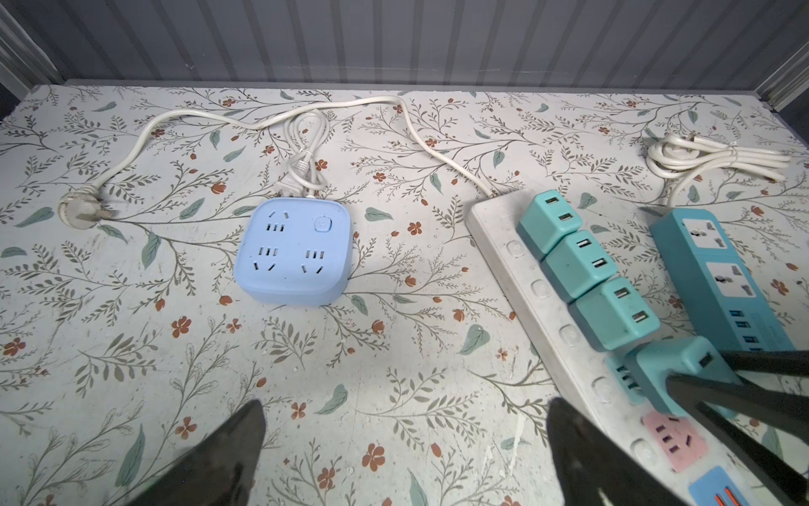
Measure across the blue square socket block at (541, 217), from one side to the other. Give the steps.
Actual size ≈ 3.8 cm
Edge pixels: (530, 203), (560, 240)
Apparent size = sqrt((560 - 530)^2 + (240 - 203)^2) = 48 px
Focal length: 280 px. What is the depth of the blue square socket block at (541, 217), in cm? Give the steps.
Distance = focal length * actual size / apparent size = 280 * 3.8 / 48 = 22.2 cm
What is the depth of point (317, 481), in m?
0.21
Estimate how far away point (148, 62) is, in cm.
42.4
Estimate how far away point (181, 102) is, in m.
0.39
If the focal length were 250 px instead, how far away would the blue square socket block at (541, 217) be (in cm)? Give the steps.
Distance = focal length * actual size / apparent size = 250 * 3.8 / 48 = 19.8 cm
